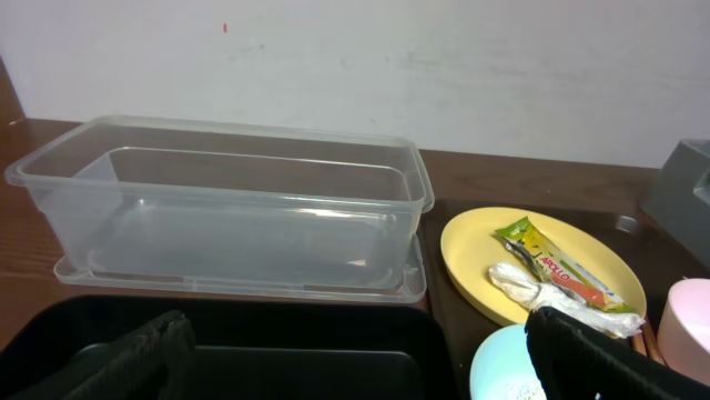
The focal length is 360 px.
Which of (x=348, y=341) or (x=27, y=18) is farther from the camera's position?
(x=27, y=18)

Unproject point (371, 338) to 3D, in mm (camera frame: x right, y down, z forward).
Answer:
(10, 103, 269)

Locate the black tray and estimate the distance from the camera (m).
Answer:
(311, 343), 0.269 m

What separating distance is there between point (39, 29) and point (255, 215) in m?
0.522

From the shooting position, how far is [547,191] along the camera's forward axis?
1.710ft

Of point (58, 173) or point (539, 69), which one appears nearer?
point (58, 173)

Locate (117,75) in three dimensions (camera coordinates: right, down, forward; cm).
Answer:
(-37.2, -19.4, 55.0)

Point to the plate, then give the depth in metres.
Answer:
(472,261), 0.364 metres

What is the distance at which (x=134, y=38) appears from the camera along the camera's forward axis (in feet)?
1.716

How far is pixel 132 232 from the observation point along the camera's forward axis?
11.32 inches

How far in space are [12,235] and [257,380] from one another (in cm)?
31.0

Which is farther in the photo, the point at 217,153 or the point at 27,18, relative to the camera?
the point at 27,18

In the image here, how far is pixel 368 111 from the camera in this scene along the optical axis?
581mm

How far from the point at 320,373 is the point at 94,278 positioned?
215 millimetres

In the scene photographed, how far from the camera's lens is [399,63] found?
0.543 metres

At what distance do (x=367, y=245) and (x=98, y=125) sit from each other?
29.0 cm

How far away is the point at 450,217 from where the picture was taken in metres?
0.431

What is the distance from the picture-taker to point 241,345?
266mm

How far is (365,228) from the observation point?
281 mm
